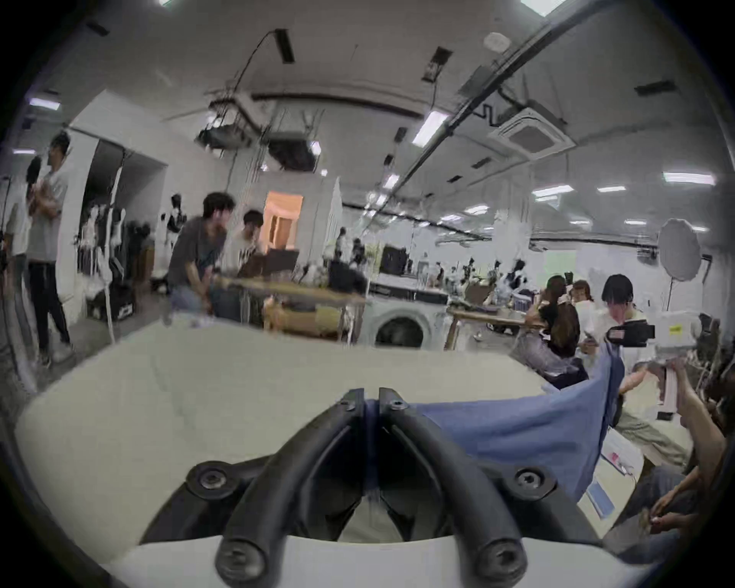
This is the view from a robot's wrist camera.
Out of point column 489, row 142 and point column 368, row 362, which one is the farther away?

Point column 489, row 142.

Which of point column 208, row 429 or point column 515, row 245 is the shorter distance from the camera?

Point column 208, row 429.

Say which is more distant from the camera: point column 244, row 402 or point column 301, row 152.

Point column 301, row 152.

